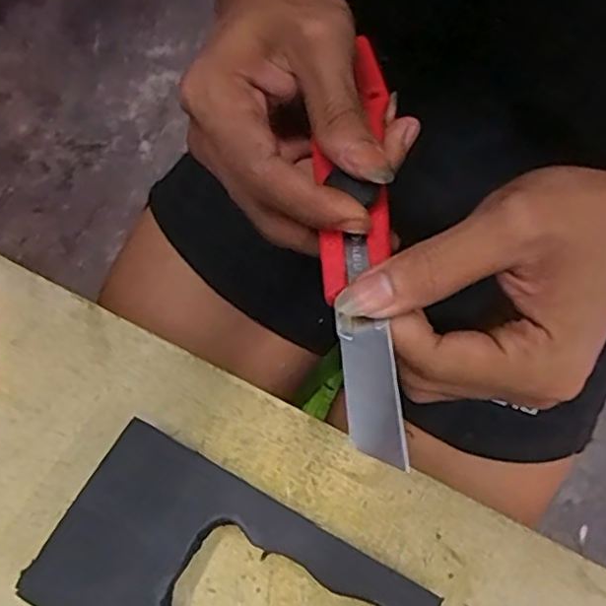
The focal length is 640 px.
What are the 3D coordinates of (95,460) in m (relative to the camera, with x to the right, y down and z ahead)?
(-0.092, 0.070, 0.279)

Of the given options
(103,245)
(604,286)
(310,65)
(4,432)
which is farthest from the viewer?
(103,245)

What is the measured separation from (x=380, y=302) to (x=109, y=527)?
0.14 metres

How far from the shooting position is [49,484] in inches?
10.78

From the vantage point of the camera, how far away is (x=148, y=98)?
1211 millimetres

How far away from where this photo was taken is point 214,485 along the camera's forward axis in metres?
0.25

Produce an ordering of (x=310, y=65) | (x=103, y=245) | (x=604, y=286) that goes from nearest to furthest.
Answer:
(x=604, y=286), (x=310, y=65), (x=103, y=245)

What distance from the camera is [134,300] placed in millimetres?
421

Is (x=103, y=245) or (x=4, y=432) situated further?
(x=103, y=245)

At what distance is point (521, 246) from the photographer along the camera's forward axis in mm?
215

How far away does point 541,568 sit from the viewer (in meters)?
0.27

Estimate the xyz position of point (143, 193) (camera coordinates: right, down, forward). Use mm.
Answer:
(-278, -189, 1127)

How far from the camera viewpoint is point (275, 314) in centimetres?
43.2

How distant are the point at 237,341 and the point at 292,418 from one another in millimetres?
142

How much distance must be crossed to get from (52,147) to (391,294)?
1.10 metres

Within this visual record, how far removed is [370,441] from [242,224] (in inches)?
9.68

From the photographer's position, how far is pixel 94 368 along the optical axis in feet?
0.95

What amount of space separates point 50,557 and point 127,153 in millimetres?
1017

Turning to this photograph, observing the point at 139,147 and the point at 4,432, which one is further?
the point at 139,147

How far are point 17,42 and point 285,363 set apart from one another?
115.0cm

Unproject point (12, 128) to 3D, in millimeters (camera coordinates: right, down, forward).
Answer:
(-535, -319, 1195)

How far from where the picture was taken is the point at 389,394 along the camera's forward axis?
21.4cm

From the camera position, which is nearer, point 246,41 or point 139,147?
point 246,41
